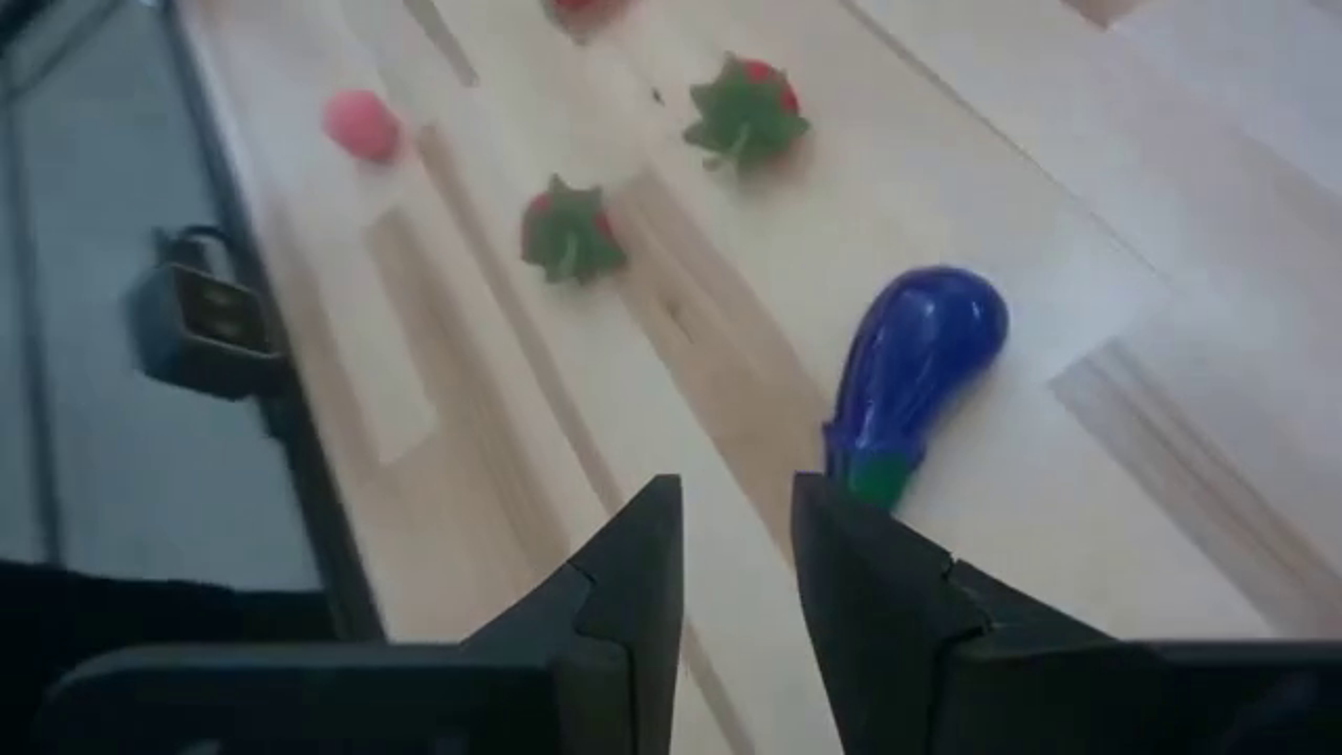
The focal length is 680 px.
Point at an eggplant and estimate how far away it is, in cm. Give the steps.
Position in the image: (911, 378)
Edges: (853, 342), (946, 404)
Size in the image = sqrt((946 - 853)**2 + (404 - 342)**2) = 112 px
True size ~ 3.0 cm
Distance from the camera = focal length * true size / size in the image = 680 * 3.0 / 112 = 18.2 cm
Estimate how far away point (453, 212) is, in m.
0.296
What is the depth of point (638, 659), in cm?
6.1
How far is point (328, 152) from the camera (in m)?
0.340
